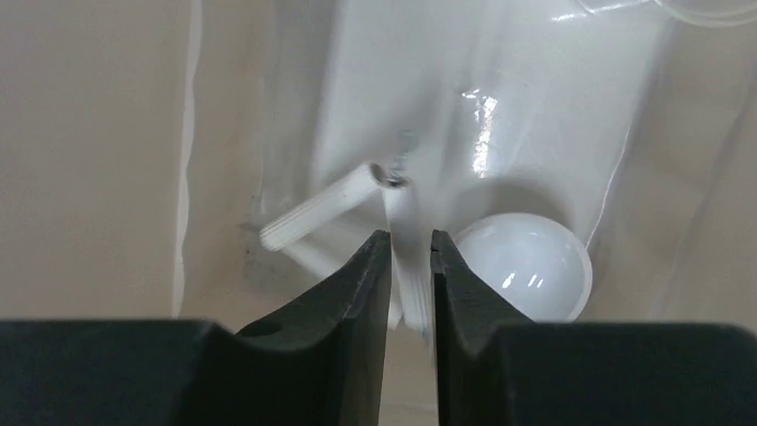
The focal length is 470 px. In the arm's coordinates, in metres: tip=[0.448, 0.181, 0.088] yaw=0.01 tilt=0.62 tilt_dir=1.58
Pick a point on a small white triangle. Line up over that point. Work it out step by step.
Small white triangle: at (320, 210)
Where the gripper would land: (416, 195)
Error right in the image: about -0.039 m
Error up in the image: about -0.005 m
Image right, in the arm's axes = (cos(yaw), sin(yaw)) = (cos(0.01), sin(0.01)) = (1.000, 0.010)
Image up, in the arm's axes = (-sin(yaw), cos(yaw)) = (-0.010, 1.000)
Move = error right * image right + error up * image up = -0.039 * (1.000, 0.010) + (-0.005) * (-0.010, 1.000) = (-0.039, -0.005) m
Goal = tip + move = (0.448, 0.181) + (-0.039, -0.005) = (0.409, 0.176) m
Length of the move = sqrt((-0.039)^2 + (-0.005)^2) = 0.039 m
Already lined up (within 0.02 m)? 0.039 >= 0.02, so no
